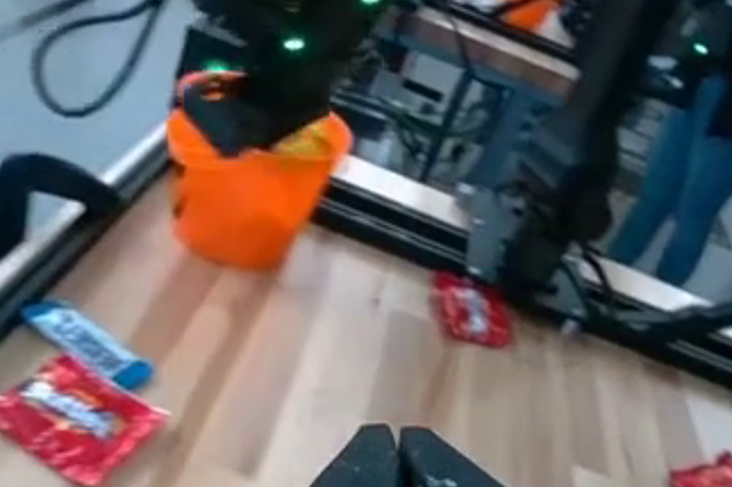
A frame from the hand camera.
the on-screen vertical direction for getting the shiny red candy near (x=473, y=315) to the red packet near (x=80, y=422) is down
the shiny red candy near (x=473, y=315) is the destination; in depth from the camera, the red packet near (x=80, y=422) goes farther
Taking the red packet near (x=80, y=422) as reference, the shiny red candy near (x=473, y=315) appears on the right side in the photo.
